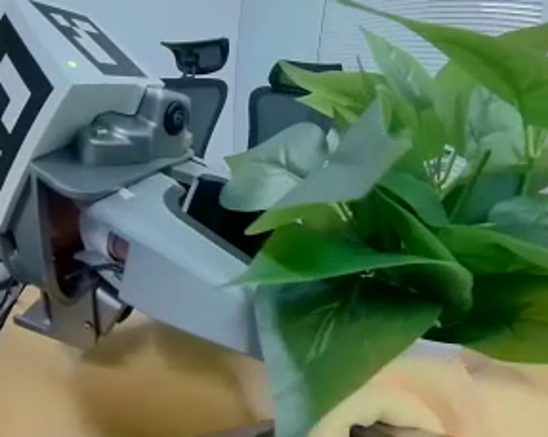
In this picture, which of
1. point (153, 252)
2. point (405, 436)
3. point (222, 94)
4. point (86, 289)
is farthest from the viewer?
point (222, 94)

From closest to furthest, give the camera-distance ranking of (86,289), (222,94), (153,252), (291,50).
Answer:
(153,252), (86,289), (222,94), (291,50)

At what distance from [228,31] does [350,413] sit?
2760mm

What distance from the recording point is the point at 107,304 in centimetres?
13.9

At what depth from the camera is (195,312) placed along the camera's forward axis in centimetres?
9.9

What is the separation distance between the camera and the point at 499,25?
2.308 ft

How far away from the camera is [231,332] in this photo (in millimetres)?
94

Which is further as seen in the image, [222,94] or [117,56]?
[222,94]

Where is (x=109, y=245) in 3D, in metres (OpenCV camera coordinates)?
(-0.066, 0.009, 0.111)

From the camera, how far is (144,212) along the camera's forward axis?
114mm

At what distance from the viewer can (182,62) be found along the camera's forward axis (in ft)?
4.437

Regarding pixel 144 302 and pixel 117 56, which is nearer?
pixel 144 302

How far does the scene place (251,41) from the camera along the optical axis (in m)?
2.104

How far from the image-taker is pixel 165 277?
102mm

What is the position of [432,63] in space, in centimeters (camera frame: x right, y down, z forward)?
(55.7, -59.9, 93.9)

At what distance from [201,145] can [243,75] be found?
131.4cm

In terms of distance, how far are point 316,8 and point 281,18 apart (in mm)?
365

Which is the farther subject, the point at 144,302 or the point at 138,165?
the point at 138,165

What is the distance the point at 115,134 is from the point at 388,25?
4.412 ft

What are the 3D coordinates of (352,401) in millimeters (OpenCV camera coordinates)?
(25, 61, 82)

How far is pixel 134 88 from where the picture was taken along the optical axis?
5.32 inches

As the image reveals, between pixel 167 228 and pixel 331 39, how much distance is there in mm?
1605

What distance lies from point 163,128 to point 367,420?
6.38 inches
